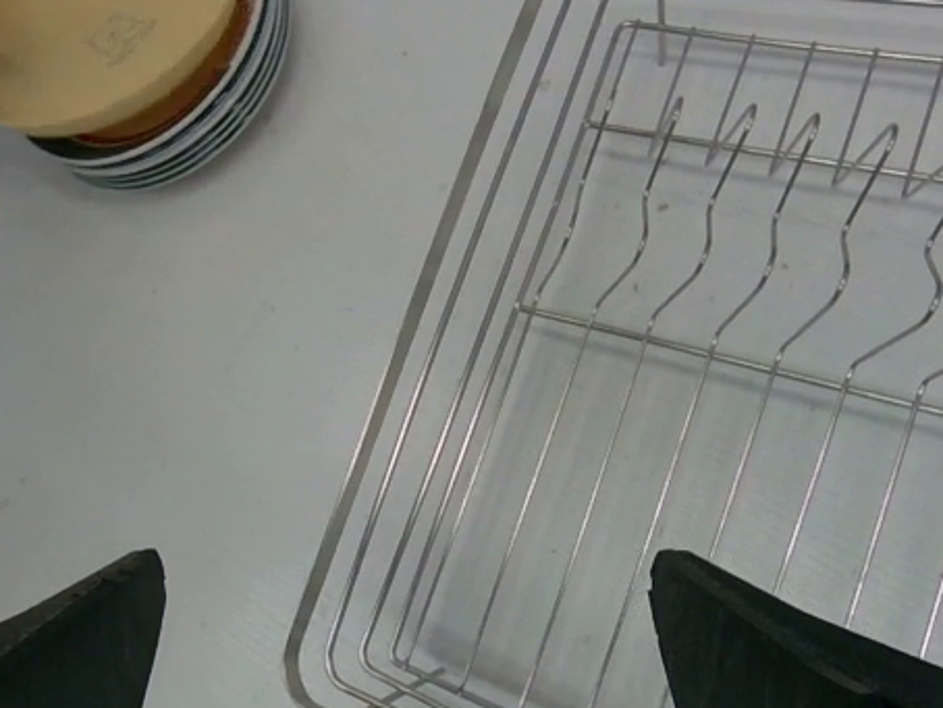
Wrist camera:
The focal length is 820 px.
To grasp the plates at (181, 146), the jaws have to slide left.
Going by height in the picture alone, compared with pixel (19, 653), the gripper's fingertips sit higher.
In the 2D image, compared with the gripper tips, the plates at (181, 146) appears higher.
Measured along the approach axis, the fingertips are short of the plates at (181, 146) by 39.4 centimetres.
